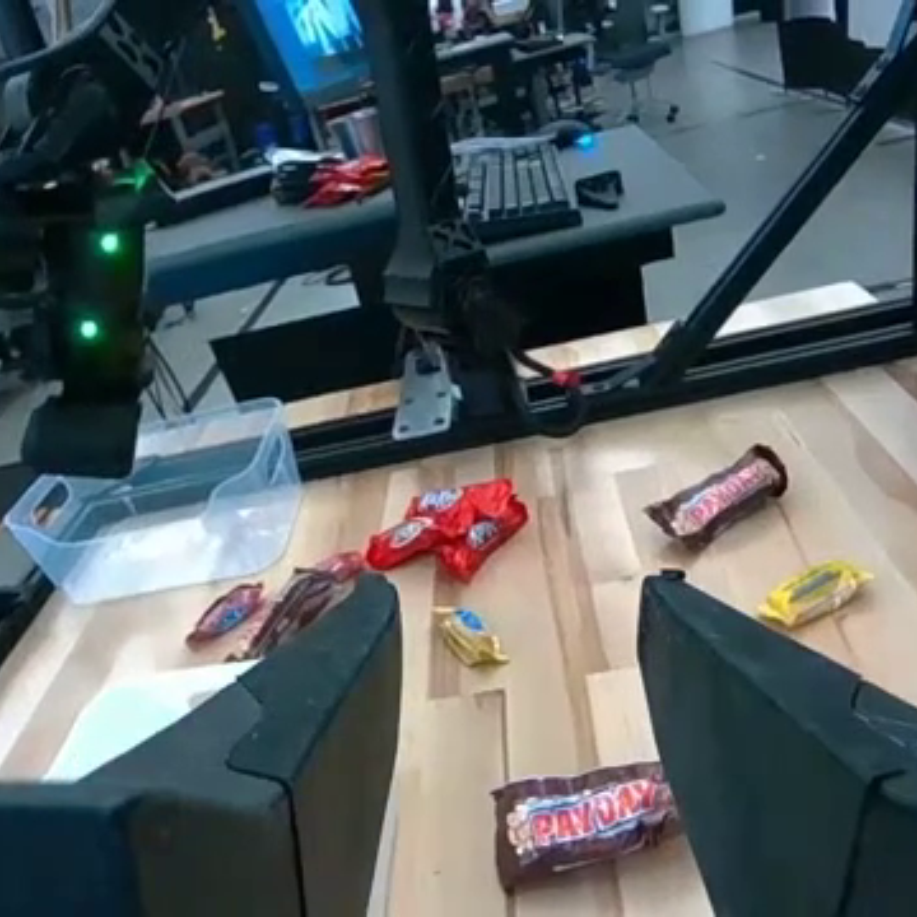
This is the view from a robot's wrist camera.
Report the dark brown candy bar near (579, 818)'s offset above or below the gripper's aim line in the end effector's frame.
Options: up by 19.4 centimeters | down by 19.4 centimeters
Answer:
down by 19.4 centimeters
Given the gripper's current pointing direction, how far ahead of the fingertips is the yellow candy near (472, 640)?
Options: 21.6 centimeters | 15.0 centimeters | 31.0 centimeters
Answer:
31.0 centimeters
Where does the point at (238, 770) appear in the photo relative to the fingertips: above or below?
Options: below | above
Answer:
below
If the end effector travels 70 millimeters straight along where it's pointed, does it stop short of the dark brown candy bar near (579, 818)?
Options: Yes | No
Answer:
Yes
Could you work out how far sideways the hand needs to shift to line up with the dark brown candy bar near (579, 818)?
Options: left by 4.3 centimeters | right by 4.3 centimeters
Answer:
right by 4.3 centimeters
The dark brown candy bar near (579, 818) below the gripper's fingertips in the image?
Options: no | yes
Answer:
yes
